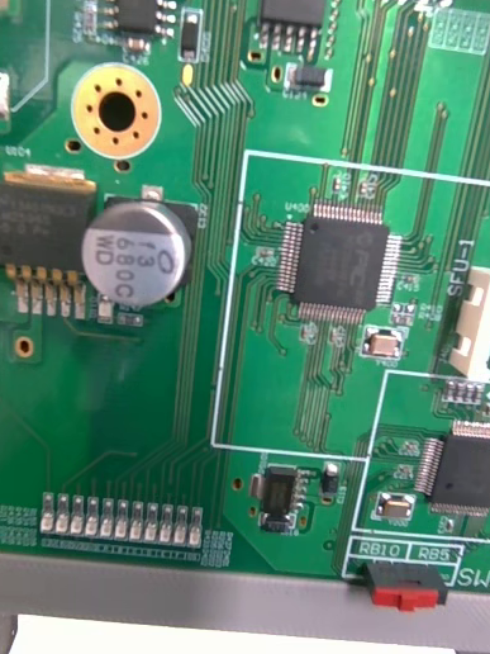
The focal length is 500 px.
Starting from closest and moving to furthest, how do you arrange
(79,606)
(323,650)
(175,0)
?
(175,0) < (79,606) < (323,650)

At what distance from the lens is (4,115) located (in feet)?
0.175

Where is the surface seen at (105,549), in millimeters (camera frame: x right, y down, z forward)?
(-19, 31, 68)

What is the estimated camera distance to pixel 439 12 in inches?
2.04

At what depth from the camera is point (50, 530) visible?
2.65 inches

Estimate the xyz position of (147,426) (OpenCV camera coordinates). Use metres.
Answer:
(-0.012, 0.013, 0.063)

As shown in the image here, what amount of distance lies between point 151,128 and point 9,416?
0.129 ft

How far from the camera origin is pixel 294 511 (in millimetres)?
67

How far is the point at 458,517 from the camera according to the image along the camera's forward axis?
0.068 meters

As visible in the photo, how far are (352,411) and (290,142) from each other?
1.31 inches

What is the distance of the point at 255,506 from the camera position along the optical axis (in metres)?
0.067

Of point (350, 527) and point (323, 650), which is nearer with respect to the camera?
point (350, 527)

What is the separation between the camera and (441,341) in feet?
0.201

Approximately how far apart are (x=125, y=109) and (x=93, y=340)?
2.7 centimetres

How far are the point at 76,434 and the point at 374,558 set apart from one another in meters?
0.045

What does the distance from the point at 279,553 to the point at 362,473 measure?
0.65 inches

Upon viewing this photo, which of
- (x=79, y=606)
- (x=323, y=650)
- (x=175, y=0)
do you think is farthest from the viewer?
(x=323, y=650)

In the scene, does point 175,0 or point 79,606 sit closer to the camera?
point 175,0

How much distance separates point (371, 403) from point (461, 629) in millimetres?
41

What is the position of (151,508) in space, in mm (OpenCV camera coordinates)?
(-13, 25, 67)

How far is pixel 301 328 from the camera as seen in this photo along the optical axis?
0.198ft

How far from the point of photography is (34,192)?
0.053 metres

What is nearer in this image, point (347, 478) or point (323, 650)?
point (347, 478)
